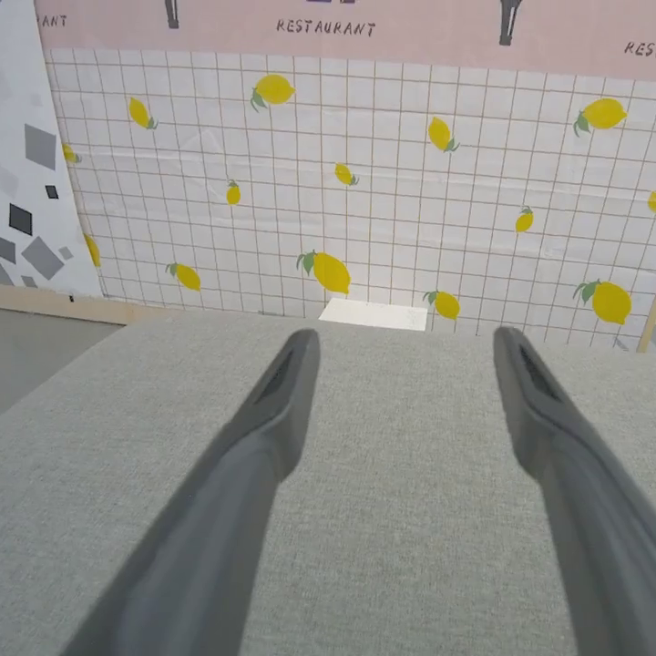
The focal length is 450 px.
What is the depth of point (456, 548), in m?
0.230
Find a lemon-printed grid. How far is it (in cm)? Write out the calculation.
Position in the image: (415, 226)
Endpoints: (364, 299), (383, 63)
Span in the image = sqrt((383 - 364)^2 + (299 - 63)^2) = 237 px
Actual span: about 45.8 cm
Depth = focal length * actual span / span in the image = 450 * 45.8 / 237 = 87.0 cm
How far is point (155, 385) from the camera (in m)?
0.354
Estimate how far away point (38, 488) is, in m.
0.261
